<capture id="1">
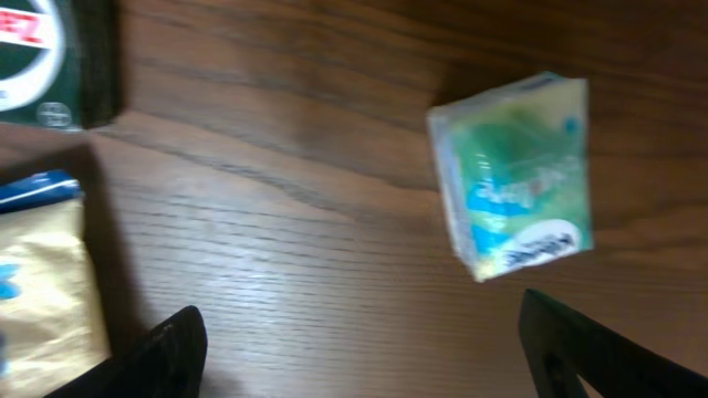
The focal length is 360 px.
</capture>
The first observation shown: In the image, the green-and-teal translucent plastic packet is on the right.
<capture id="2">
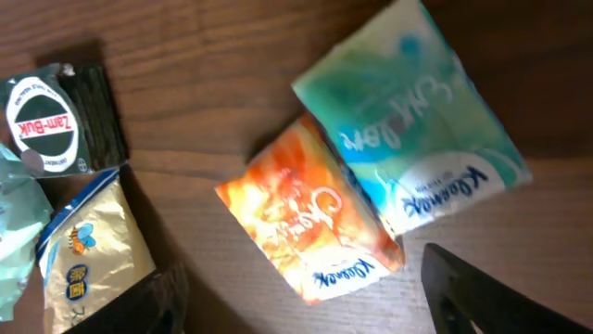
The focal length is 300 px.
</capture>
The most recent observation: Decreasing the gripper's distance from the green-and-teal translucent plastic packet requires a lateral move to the left.
